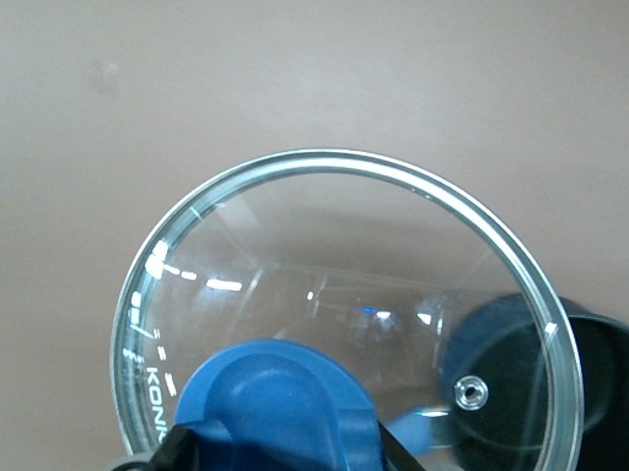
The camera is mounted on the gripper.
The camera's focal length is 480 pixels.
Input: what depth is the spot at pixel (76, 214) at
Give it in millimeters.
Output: 445
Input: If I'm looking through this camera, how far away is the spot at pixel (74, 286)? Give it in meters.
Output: 0.46
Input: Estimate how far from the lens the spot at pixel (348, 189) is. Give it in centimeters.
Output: 39
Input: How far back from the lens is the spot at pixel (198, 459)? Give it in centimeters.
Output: 14
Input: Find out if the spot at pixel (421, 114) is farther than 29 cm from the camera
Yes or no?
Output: yes
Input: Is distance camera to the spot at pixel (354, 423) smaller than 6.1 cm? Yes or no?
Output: no
